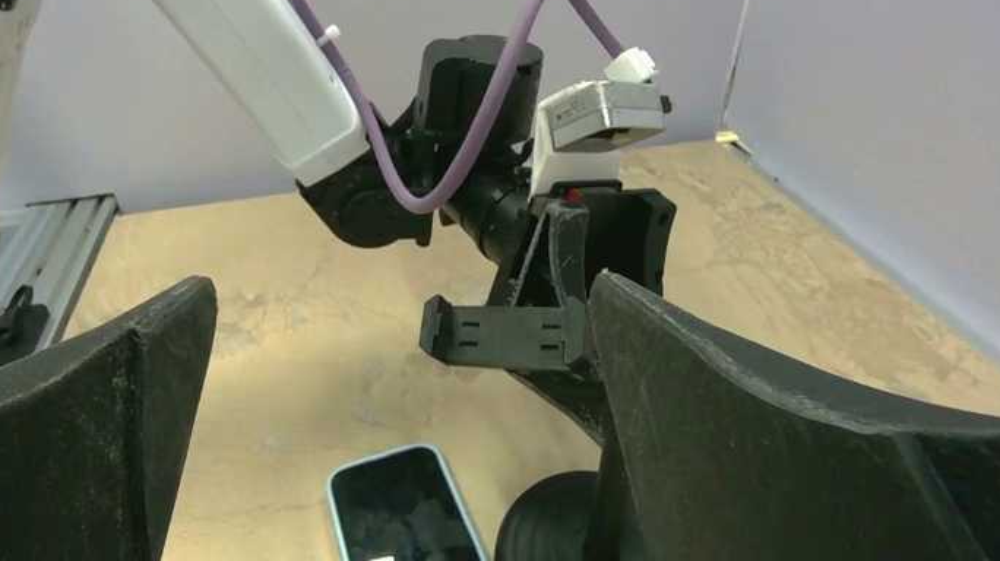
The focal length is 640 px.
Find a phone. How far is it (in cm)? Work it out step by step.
Pixel: (395, 501)
Edges: (334, 527), (460, 500)
Size in the image = sqrt((460 - 334)^2 + (527 - 500)^2) = 129 px
Physical size: about 7.7 cm
Distance = focal length * physical size / size in the image = 640 * 7.7 / 129 = 38.2 cm
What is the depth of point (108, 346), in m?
0.098
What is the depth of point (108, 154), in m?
0.700
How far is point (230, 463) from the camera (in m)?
0.425
